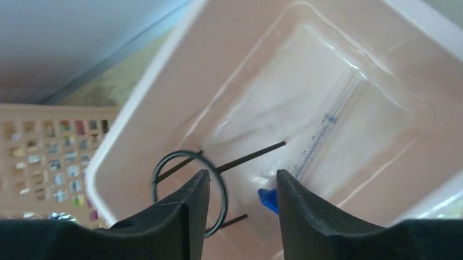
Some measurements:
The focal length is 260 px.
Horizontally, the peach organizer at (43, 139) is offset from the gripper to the left.
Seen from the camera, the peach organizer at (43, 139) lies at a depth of 31.7 centimetres.
